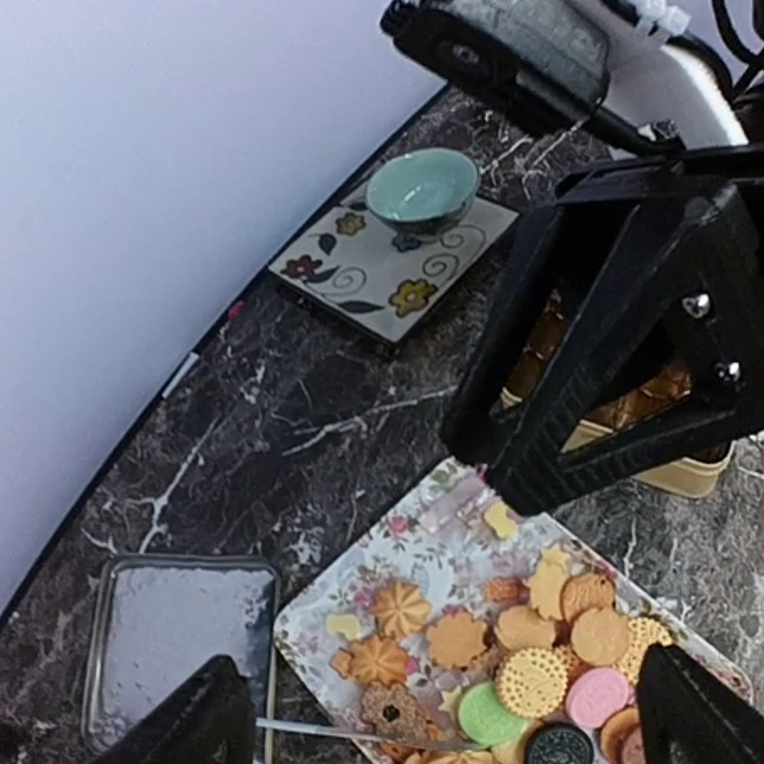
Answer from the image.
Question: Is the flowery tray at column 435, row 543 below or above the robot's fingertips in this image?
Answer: above

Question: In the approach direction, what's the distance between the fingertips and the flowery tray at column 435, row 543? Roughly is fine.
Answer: 0.28 m

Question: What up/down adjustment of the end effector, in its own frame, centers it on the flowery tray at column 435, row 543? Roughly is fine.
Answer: down 0.20 m

